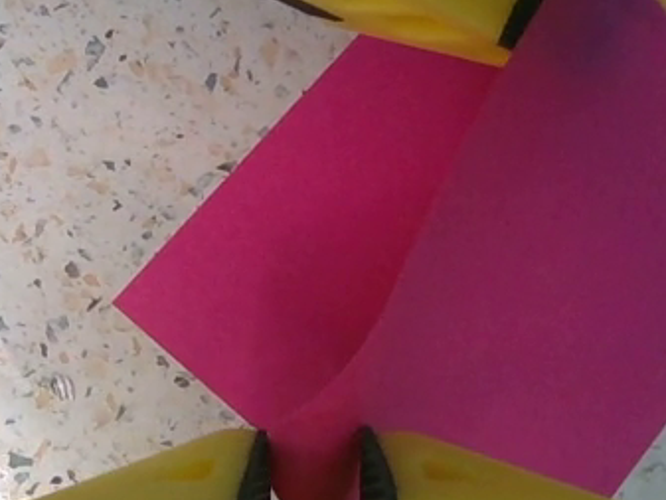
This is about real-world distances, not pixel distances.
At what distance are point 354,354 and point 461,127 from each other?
0.152ft

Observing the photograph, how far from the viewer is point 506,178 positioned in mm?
140

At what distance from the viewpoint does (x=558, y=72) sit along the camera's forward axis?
5.56 inches

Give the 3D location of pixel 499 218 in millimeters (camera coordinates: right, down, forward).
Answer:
(30, -6, 140)

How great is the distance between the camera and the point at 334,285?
0.142 m

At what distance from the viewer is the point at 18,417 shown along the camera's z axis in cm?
13.1

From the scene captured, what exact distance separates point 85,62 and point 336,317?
6.3cm

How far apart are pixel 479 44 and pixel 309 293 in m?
0.058

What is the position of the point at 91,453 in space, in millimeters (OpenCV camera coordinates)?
(-41, 35, 134)

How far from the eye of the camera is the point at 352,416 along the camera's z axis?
12.5 cm

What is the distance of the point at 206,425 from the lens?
0.138 meters

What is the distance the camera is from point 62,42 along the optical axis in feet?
0.426

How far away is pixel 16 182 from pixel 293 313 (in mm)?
53

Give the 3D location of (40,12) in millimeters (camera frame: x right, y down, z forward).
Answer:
(-51, -41, 129)

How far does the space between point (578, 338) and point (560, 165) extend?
0.032 metres

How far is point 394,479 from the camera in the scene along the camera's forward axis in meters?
0.078

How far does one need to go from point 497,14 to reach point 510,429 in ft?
0.264

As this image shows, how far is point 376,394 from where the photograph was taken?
13.3 cm
